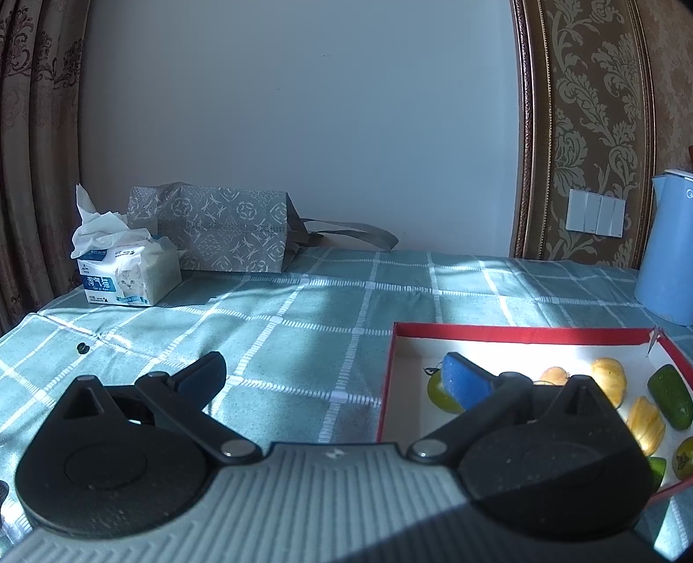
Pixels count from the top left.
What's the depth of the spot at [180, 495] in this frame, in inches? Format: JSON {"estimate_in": 1.7}
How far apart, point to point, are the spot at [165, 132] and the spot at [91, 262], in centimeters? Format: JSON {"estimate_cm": 53.6}
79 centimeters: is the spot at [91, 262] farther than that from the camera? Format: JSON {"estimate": false}
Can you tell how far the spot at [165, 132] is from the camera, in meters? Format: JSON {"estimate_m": 0.704}
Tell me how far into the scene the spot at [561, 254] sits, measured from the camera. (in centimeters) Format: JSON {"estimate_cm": 60.2}
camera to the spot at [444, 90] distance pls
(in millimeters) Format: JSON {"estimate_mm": 579}
